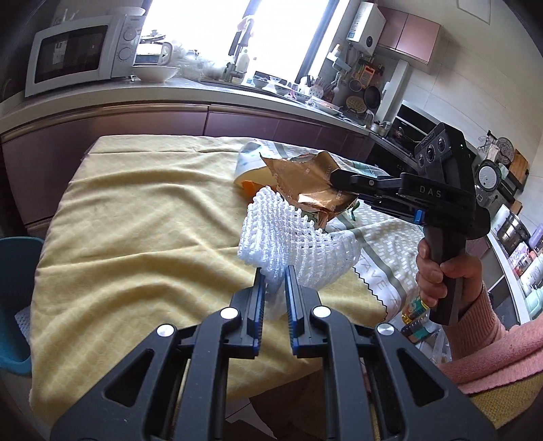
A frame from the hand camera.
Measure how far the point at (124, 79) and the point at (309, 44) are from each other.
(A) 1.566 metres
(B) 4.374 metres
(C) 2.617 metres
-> (A) 1.566 metres
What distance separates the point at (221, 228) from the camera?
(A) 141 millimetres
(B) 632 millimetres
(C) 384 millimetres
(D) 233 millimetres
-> (D) 233 millimetres
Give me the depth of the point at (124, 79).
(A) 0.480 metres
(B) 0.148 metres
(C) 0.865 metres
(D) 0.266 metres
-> (A) 0.480 metres
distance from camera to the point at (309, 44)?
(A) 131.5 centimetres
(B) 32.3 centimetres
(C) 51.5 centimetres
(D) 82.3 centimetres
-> (A) 131.5 centimetres
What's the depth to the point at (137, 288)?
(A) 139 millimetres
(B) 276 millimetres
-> (A) 139 millimetres
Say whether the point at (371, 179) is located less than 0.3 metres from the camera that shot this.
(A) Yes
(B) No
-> (A) Yes
